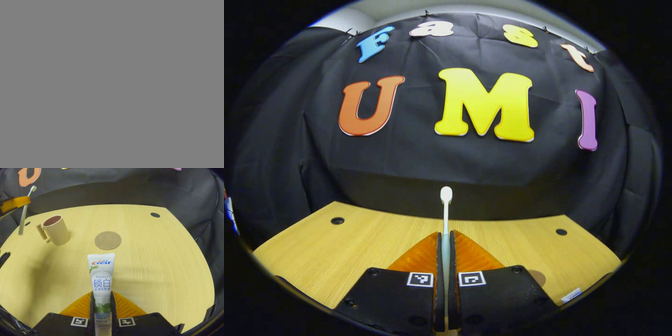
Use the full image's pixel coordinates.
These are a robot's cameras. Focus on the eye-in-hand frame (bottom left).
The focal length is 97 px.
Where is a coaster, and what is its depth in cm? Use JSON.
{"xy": [108, 240], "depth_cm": 30.7}
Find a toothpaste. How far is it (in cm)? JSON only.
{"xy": [101, 280], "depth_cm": 13.1}
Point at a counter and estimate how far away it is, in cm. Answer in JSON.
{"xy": [158, 259], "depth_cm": 24.6}
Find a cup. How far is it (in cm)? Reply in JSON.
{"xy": [57, 229], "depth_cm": 26.4}
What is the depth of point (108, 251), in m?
0.278
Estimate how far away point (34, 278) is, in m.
0.225
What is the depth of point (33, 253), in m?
0.294
